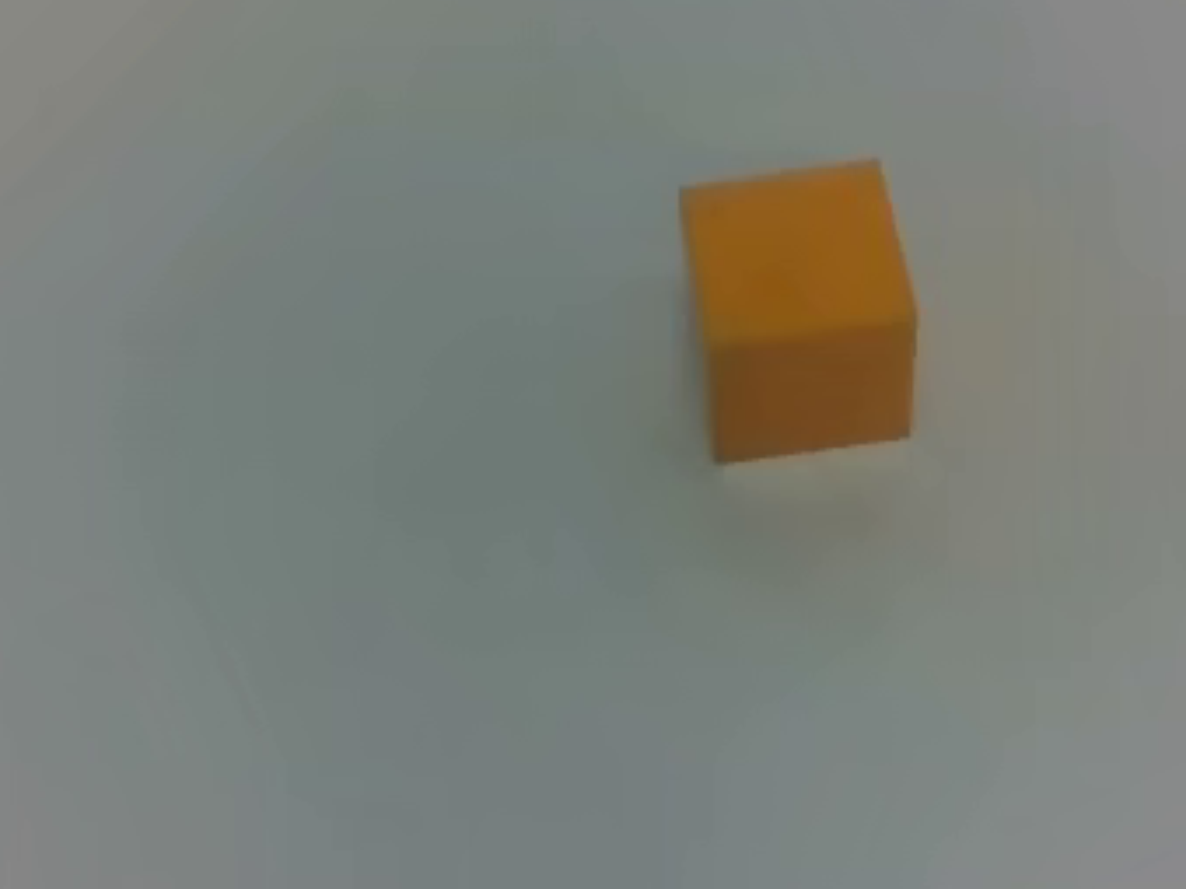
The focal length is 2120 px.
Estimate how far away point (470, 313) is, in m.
0.454
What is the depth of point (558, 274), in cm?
45.8
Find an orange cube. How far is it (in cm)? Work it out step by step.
Pixel: (802, 281)
Edges: (787, 174), (822, 445)
Span in the image = sqrt((822 - 787)^2 + (445 - 174)^2) = 273 px
Physical span: about 5.4 cm
Depth = focal length * physical span / span in the image = 2120 * 5.4 / 273 = 41.9 cm
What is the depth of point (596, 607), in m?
0.410
